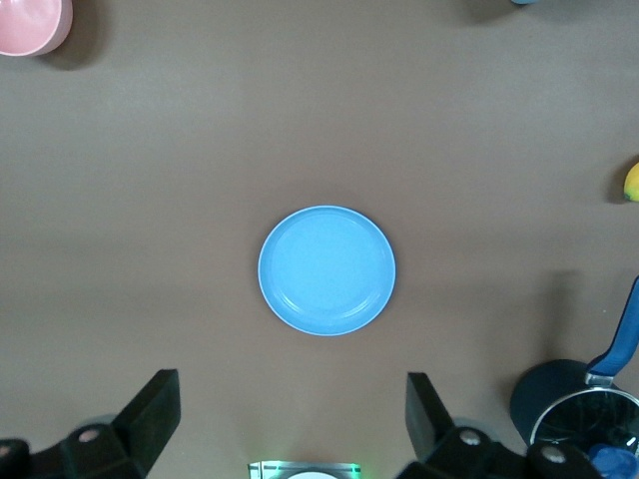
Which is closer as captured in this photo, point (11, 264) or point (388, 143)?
point (388, 143)

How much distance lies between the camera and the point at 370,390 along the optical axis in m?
0.638

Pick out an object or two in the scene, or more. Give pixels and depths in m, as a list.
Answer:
- blue plate (326, 270): 0.582 m

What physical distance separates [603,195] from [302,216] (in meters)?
0.431

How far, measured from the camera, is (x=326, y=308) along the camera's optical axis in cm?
59.7

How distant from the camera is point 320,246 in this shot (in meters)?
0.574

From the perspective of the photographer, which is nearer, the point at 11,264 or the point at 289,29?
the point at 289,29

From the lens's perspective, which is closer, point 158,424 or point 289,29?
point 158,424

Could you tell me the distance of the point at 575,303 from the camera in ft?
1.929

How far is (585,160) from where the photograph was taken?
53.4cm

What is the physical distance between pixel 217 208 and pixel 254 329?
20.1cm

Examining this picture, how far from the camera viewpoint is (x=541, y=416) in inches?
21.54

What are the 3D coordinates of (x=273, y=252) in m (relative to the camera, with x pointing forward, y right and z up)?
(0.574, -0.072, -0.018)

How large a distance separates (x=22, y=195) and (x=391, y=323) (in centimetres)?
59.2

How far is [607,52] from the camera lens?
49.9 cm

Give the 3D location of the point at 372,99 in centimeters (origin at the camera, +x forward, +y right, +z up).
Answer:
(52.3, 6.9, 19.3)

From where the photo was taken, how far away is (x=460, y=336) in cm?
60.8

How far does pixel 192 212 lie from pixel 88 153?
0.555 ft
